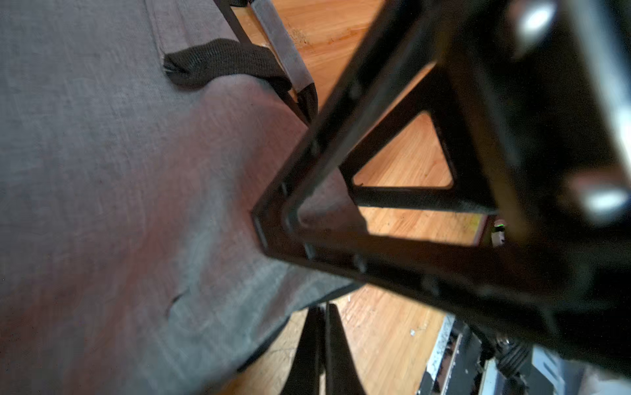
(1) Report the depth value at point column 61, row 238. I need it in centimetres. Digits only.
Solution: 8.5
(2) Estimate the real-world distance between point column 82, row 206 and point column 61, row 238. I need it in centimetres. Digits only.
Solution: 1.3
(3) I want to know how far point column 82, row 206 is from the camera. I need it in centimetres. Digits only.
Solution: 9.0
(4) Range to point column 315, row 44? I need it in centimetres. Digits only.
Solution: 25.2
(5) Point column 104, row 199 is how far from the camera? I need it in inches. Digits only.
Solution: 3.7
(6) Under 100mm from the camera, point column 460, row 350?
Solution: Nope
